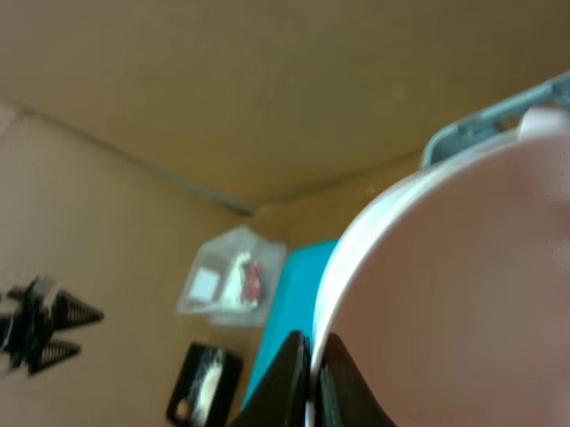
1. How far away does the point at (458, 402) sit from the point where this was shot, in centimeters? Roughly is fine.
13
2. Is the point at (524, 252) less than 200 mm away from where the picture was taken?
Yep
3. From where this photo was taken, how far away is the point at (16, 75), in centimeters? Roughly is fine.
85
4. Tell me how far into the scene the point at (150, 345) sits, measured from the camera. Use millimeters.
1074
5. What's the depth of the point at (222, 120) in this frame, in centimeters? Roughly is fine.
72
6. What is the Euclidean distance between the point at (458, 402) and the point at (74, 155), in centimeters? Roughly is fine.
115
